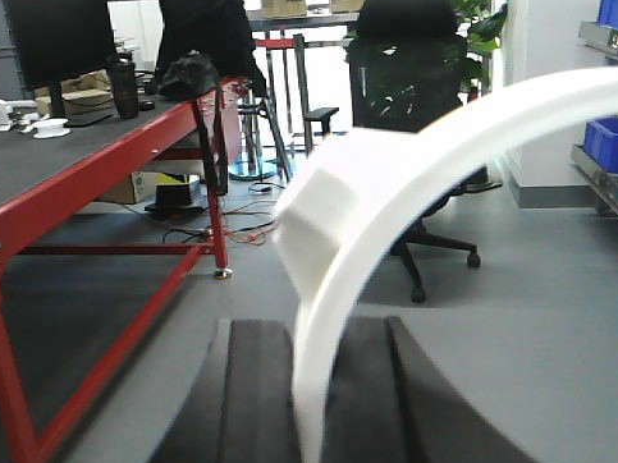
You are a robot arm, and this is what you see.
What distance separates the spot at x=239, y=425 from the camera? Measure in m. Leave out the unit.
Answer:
0.08
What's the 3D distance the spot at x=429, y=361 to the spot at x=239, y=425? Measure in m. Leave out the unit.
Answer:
0.03
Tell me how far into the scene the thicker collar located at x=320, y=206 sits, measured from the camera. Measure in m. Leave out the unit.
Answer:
0.10
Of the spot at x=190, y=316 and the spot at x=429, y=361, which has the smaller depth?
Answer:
spot at x=429, y=361
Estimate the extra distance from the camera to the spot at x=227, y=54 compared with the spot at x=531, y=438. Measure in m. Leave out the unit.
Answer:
0.98
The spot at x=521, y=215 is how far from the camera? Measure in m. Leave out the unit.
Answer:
2.91
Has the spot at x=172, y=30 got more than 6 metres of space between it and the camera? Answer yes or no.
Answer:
No.
